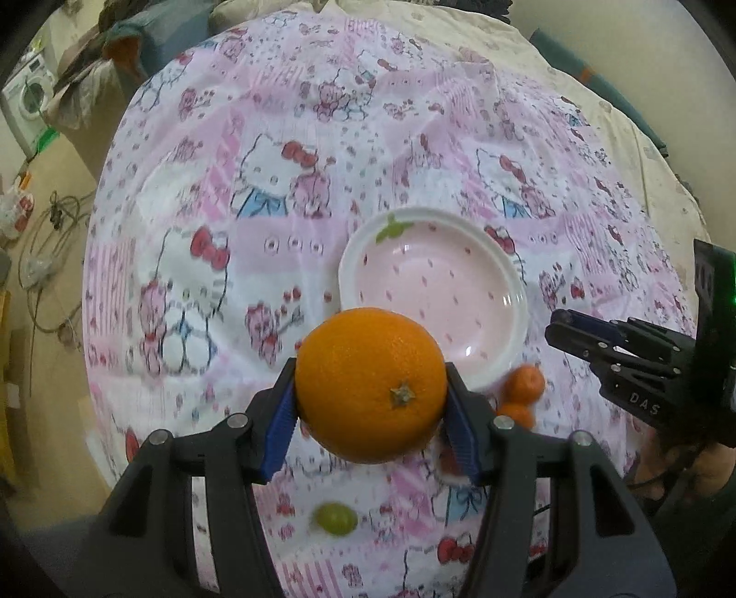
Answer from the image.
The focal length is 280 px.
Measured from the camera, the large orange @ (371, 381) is 8.7 cm away.
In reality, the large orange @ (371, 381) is 5.4 cm wide.
